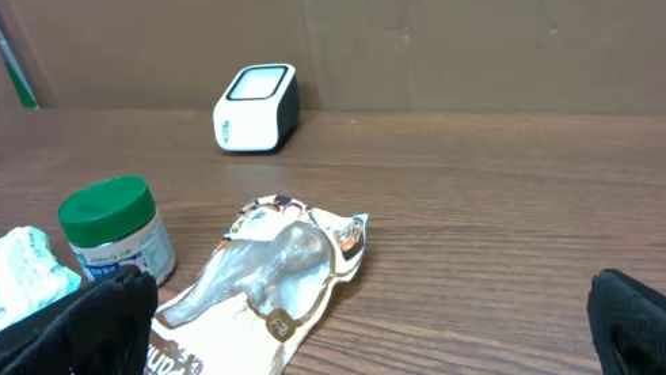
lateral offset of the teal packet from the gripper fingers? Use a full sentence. Measured left/right from the fingertips, the teal packet sits 32.1 centimeters to the left.
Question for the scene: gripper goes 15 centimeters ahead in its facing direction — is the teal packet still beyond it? yes
